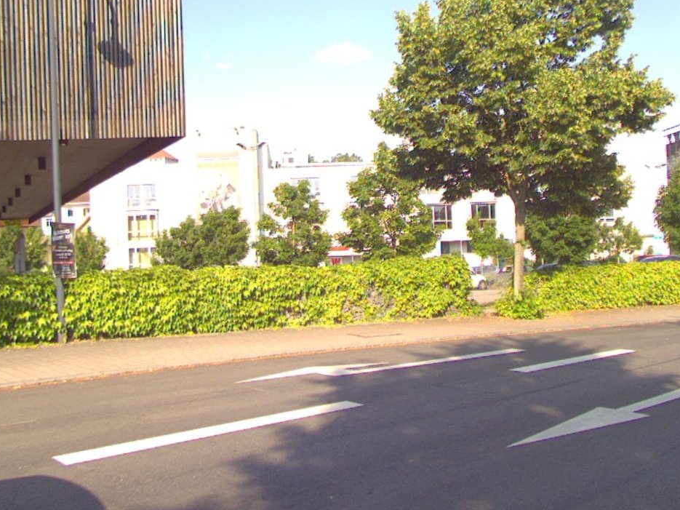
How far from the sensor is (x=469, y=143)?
14.5m

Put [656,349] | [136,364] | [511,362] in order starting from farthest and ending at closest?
[656,349] > [511,362] > [136,364]

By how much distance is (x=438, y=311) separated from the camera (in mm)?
15705

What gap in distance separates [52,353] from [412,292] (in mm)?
7715

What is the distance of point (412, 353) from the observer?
34.5 feet

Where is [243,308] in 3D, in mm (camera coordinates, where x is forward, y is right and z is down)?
(12989, -1762, 919)

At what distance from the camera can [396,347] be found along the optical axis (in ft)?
36.2

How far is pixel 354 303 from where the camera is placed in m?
14.6

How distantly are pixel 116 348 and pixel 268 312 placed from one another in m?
3.47

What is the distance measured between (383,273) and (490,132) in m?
3.53

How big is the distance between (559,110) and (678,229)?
24.4 m

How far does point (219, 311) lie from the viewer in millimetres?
12643

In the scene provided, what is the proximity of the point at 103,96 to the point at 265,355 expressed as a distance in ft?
18.5

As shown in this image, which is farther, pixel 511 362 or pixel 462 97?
pixel 462 97

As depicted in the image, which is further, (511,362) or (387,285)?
(387,285)

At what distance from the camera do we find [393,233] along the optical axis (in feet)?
89.6

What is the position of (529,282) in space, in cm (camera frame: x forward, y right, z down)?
(1592, 403, 57)

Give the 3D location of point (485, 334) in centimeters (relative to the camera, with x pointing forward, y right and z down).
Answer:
(1289, 252, 134)

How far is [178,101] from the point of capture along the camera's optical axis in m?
13.2

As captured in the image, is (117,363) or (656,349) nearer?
(117,363)

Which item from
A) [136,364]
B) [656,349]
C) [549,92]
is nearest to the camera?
[136,364]

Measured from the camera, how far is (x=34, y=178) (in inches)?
878

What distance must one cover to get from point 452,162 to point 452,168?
82.4 inches
